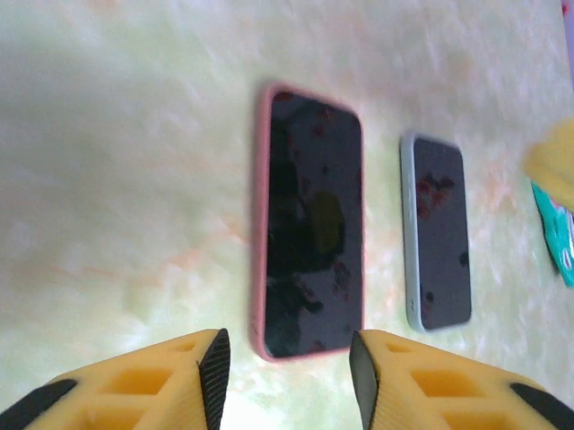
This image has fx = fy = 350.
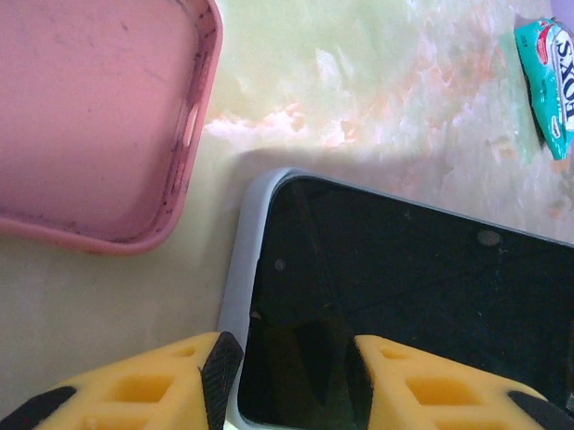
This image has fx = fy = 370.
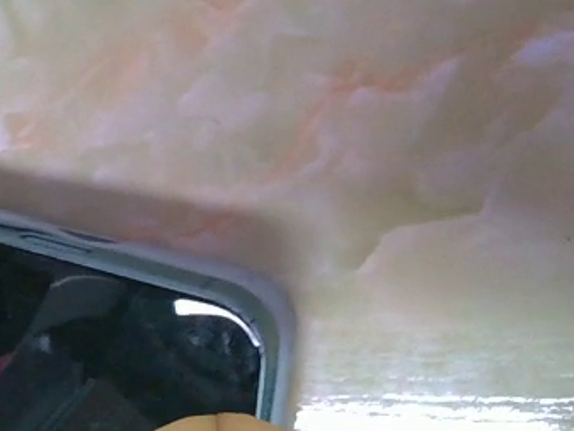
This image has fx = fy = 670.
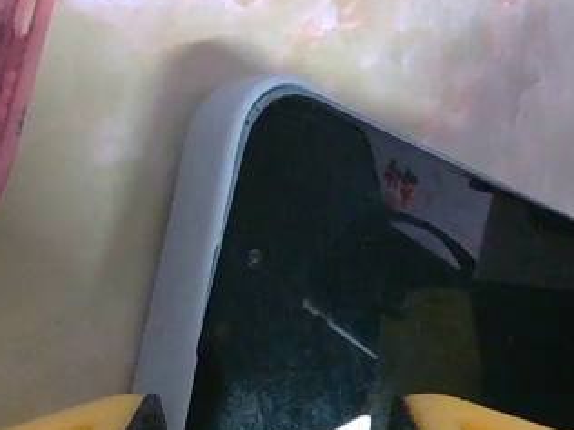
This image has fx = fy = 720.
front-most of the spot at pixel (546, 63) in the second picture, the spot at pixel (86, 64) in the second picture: the spot at pixel (86, 64) in the second picture
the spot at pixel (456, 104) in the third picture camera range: 13 centimetres
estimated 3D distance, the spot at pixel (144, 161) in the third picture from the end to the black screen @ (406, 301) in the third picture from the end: 9 centimetres
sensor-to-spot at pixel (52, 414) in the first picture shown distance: 5 centimetres
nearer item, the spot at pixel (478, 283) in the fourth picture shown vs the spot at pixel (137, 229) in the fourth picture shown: the spot at pixel (137, 229) in the fourth picture shown
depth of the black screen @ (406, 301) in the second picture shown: 12 centimetres
